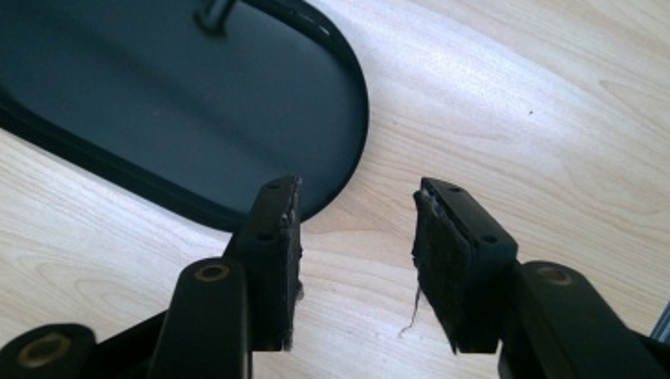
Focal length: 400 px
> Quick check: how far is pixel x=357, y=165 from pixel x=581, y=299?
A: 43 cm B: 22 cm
B
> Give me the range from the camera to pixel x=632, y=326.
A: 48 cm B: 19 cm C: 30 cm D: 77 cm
C
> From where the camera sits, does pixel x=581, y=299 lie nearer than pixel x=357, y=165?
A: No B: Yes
B
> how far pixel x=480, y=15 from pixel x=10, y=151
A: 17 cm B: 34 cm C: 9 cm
B
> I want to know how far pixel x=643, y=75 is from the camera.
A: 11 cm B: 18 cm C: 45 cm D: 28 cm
D
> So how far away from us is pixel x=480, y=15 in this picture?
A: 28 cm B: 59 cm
A
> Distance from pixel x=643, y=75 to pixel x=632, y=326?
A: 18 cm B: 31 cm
A
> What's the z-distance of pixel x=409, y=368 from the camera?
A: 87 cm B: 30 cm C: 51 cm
B
